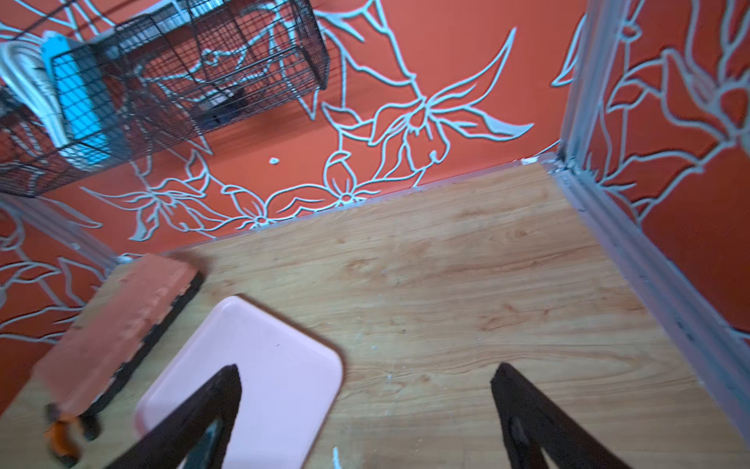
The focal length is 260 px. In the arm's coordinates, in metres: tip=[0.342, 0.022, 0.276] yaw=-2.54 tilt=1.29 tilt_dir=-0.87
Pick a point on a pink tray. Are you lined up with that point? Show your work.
Pink tray: at (290, 368)
Going straight down, the gripper lands: below the image
Error right in the image ≈ -0.208 m
Error up in the image ≈ 0.112 m
Image right, in the arm's axes = (cos(yaw), sin(yaw)) = (cos(-2.54), sin(-2.54)) = (-0.824, -0.566)
Image up, in the arm's axes = (-sin(yaw), cos(yaw)) = (0.566, -0.824)
Move = error right × image right + error up × image up = -0.208 × (-0.824, -0.566) + 0.112 × (0.566, -0.824) = (0.235, 0.025) m
Target = tip + move = (0.342, 0.022) + (0.235, 0.025) = (0.577, 0.047) m
Distance to move = √(0.235² + 0.025²) = 0.236 m
Lined up (within 0.02 m)? 0.236 ≥ 0.02, so no
